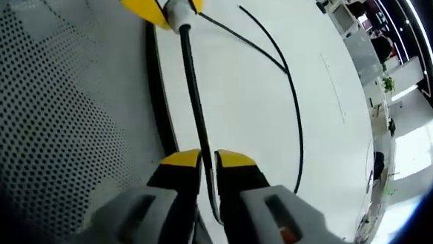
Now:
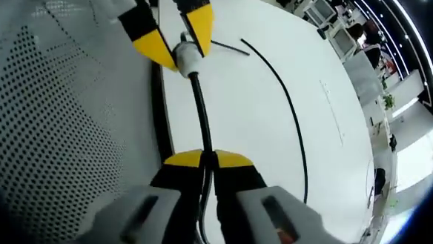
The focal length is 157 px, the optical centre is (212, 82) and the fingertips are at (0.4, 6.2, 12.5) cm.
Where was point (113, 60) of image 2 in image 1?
[106, 42]
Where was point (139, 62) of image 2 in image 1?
[133, 44]
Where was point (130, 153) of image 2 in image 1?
[131, 138]
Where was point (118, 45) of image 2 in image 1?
[111, 26]
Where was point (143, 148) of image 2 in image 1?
[143, 131]
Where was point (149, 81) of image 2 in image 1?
[145, 68]
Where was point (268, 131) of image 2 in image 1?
[267, 108]
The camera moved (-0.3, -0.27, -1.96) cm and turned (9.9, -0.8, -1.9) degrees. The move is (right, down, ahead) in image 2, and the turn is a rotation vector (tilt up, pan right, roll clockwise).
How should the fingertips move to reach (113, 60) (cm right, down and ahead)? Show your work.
Same point in image 1: (106, 42)
Lens distortion: too large to triangulate
Depth by eye ≈ 24.3 cm
Right of the camera ≈ -18.0 cm
Down from the camera ≈ -3.9 cm
From the fingertips = (right, down, depth) − fingertips = (-18.0, -3.9, 24.3) − (0.4, 6.2, 12.5) = (-18.4, -10.1, 11.8) cm
Between the fingers? no
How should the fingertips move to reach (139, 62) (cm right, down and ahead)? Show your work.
Same point in image 1: (133, 44)
Lens distortion: too large to triangulate
Depth by eye ≈ 26.7 cm
Right of the camera ≈ -13.4 cm
Down from the camera ≈ -3.6 cm
From the fingertips = (right, down, depth) − fingertips = (-13.4, -3.6, 26.7) − (0.4, 6.2, 12.5) = (-13.8, -9.8, 14.2) cm
Between the fingers? no
